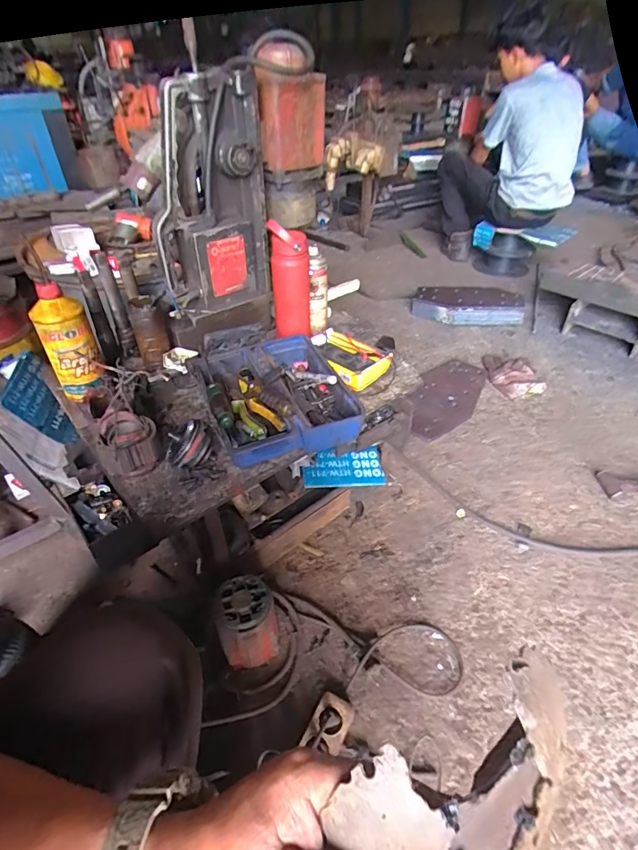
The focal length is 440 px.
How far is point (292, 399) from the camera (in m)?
0.76
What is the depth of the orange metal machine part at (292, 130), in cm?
91.8
